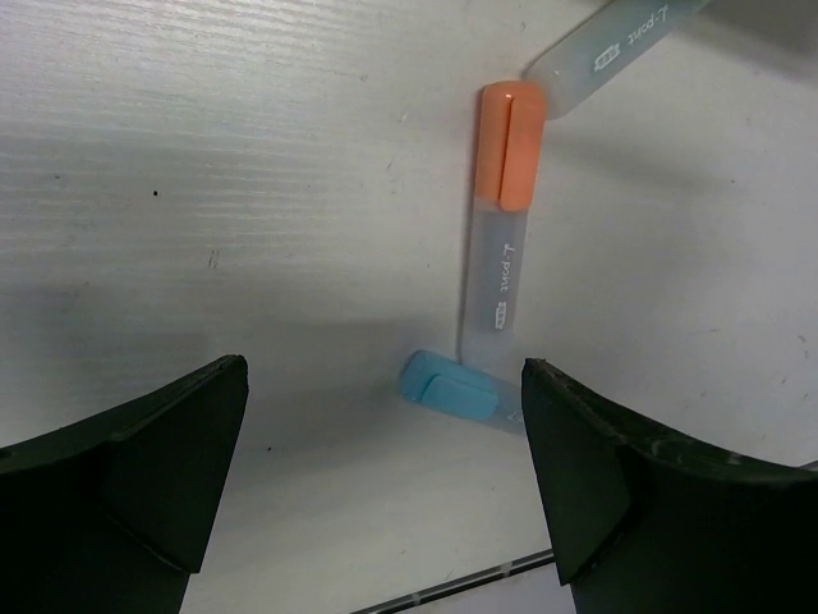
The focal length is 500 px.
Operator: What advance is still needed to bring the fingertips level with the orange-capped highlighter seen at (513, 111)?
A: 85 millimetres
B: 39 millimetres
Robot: A
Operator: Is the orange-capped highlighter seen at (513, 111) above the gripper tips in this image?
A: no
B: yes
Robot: B
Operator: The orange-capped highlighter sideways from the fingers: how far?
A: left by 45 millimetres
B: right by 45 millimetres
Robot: B
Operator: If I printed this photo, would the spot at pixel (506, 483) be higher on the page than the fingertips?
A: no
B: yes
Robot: A
